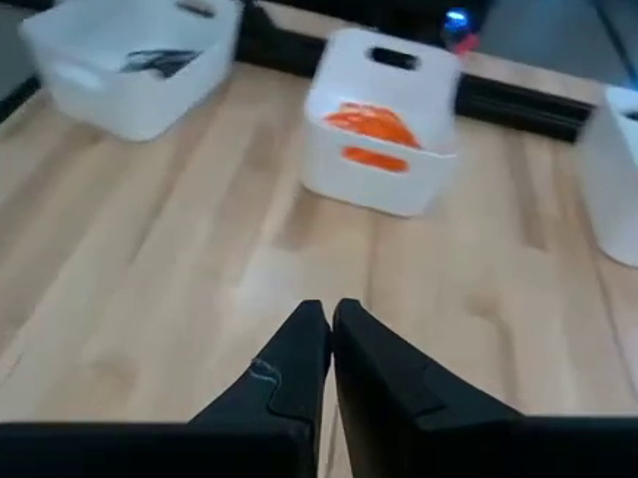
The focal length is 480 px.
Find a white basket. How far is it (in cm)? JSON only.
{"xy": [128, 18], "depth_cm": 54.5}
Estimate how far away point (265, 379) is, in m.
0.068
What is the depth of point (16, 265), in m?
0.355
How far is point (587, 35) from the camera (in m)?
2.992
